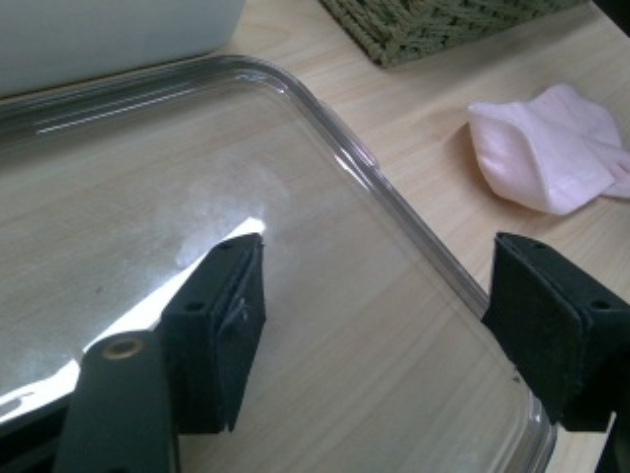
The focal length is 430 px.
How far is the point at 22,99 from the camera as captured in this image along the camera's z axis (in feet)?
0.465

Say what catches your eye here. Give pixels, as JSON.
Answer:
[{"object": "clear tray", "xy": [392, 198]}]

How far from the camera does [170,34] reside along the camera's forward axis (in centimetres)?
16.0

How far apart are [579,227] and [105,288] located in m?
0.241

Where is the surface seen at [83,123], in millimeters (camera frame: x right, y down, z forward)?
(-79, -39, 149)

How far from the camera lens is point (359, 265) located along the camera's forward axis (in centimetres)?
16.5

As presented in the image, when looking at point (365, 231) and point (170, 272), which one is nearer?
point (170, 272)

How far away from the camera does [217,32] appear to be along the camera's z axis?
17.6 centimetres

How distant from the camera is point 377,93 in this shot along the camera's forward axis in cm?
22.1

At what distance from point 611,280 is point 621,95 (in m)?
0.224

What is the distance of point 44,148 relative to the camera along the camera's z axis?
5.49 inches

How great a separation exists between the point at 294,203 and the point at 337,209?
19mm

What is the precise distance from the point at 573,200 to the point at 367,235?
0.443 ft

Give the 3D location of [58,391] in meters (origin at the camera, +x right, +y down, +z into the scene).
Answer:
(-0.065, 0.039, 0.111)

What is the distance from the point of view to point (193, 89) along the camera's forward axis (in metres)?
0.174

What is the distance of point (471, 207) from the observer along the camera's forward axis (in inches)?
8.20

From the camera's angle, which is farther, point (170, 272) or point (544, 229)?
point (544, 229)

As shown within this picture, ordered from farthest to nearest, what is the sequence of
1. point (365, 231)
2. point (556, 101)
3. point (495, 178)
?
point (556, 101), point (495, 178), point (365, 231)
